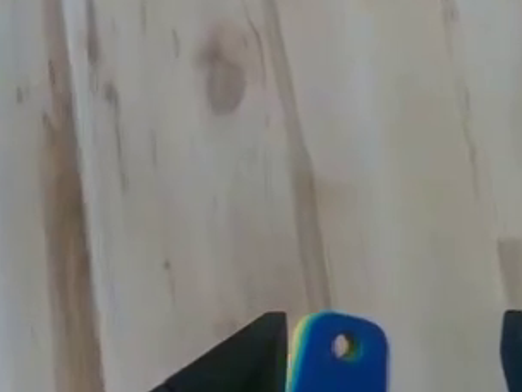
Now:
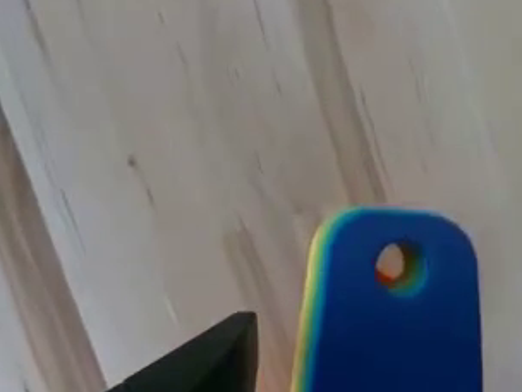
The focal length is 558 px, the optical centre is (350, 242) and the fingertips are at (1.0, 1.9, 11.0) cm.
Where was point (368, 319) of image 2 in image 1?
[325, 380]
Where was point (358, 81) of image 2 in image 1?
[325, 235]
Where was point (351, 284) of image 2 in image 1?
[317, 356]
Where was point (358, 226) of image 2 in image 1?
[323, 321]
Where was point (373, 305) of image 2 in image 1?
[328, 370]
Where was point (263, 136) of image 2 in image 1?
[258, 261]
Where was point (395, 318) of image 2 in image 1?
[340, 380]
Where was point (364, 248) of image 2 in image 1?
[326, 335]
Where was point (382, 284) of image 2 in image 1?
[334, 358]
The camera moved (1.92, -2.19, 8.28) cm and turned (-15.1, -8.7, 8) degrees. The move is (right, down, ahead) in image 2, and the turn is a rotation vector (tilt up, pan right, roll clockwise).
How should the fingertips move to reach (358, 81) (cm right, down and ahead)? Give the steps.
Same point in image 1: (325, 235)
Lens distortion: small
Without the rotation = (325, 235) rotated by (15.1, 8.7, -8) degrees = (399, 81)
Parallax in x = 399 - 358 = 41 px
Pixels from centre = 399 - 350 = 49 px
Depth = (focal length × move right - pixels from centre × move ahead) / parallax = (558 × 1.92 - 49 × 8.28) / 41 = (1071.36 - 405.72) / 41 = 665.64 / 41 = 16.2 cm
Right of the camera = (x - centre x) × depth / focal length = (358 - 350) × 16.2 / 558 = 0.2 cm
Down from the camera = (y - centre y) × depth / focal length = (81 - 242) × 16.2 / 558 = -4.7 cm
From the fingertips = (right, down, depth) - fingertips = (0.2, -4.7, 16.2) - (1.0, 1.9, 11.0) = (-0.8, -6.6, 5.2) cm
Would the fingertips close on that exact spot? no
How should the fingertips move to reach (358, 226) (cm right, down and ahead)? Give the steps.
Same point in image 1: (323, 321)
Lens distortion: small
Without the rotation = (323, 321) rotated by (15.1, 8.7, -8) degrees = (409, 170)
Parallax in y = 170 - 226 = -56 px
Pixels from centre = 170 - 242 = -72 px
Depth = (focal length × move down - pixels from centre × move ahead) / parallax = (558 × (-2.19) - (-72) × 8.28) / (-56) = (-1222.02 - (-596.16)) / (-56) = -625.86 / (-56) = 11.2 cm
Right of the camera = (x - centre x) × depth / focal length = (358 - 350) × 11.2 / 558 = 0.2 cm
Down from the camera = (y - centre y) × depth / focal length = (226 - 242) × 11.2 / 558 = -0.3 cm
From the fingertips = (right, down, depth) - fingertips = (0.2, -0.3, 11.2) - (1.0, 1.9, 11.0) = (-0.8, -2.2, 0.2) cm
Would the fingertips close on that exact spot? no
